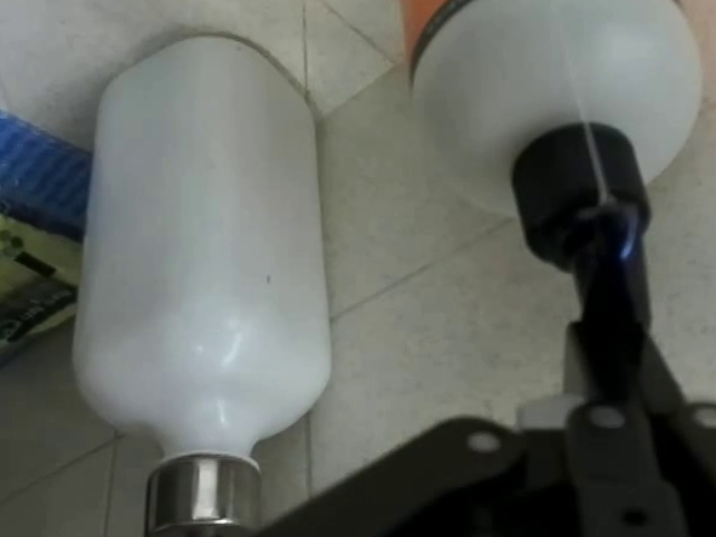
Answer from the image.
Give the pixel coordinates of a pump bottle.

x=562, y=79

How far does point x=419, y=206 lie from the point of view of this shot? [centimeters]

about 29.7 centimetres

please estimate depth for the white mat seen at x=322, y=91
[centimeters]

I can't see the white mat here.

